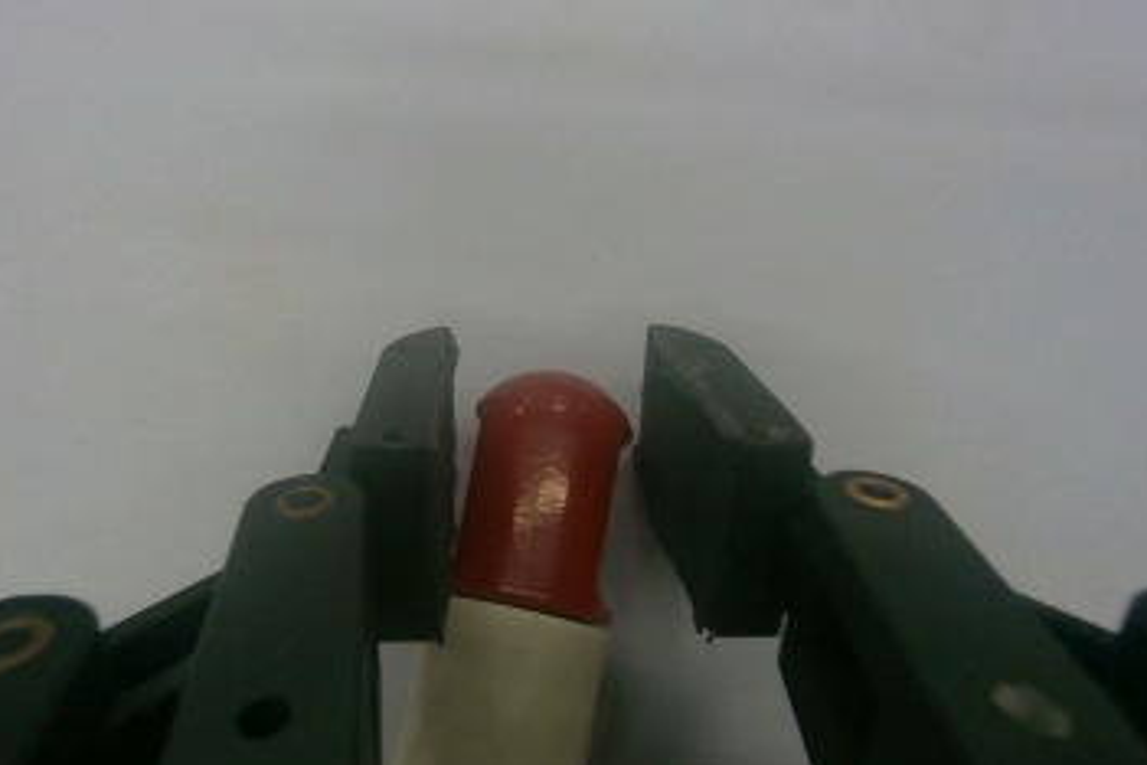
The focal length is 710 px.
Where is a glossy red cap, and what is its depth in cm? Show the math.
Position in the image: (553, 429)
Edges: (528, 605), (557, 374)
Span in pixels = √((557 − 528)² + (605 − 374)²) = 233 px
True span ≈ 2.9 cm
Distance from the camera = focal length × true span ÷ span in pixels = 710 × 2.9 ÷ 233 = 8.8 cm
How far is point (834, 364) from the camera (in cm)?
11.4
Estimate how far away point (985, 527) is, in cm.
10.5
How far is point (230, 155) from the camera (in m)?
0.130
